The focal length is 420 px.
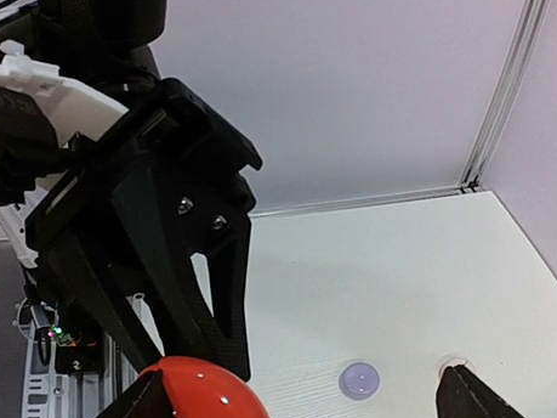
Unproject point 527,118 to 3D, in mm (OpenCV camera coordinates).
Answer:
(464, -164, 664)

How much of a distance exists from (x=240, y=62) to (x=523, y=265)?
596 millimetres

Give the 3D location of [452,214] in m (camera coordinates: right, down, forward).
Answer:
(0.330, 0.013, 0.744)

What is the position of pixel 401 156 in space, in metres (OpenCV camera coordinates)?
(0.237, -0.101, 0.774)

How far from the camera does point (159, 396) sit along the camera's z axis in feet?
0.303

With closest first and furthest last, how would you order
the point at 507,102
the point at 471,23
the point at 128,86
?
the point at 128,86
the point at 471,23
the point at 507,102

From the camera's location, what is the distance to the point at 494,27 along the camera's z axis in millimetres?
604

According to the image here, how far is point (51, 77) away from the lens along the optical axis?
12.0 cm

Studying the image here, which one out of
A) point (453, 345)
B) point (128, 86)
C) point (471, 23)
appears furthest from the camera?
point (471, 23)

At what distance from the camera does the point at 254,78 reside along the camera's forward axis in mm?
596

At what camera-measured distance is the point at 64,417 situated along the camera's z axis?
434 mm

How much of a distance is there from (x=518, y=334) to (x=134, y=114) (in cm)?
63.3

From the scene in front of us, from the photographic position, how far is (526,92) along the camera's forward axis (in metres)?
0.655

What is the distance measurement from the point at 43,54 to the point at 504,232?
78.1 centimetres

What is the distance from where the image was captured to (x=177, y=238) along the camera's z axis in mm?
134

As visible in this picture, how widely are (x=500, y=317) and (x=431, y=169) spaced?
0.356 m

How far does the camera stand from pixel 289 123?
0.665m

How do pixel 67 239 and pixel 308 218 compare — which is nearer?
pixel 67 239

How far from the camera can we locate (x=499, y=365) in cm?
51.8

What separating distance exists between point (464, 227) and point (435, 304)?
0.647 ft

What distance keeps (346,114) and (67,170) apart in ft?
1.903

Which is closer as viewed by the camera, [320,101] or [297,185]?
[320,101]

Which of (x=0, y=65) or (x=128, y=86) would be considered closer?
(x=0, y=65)
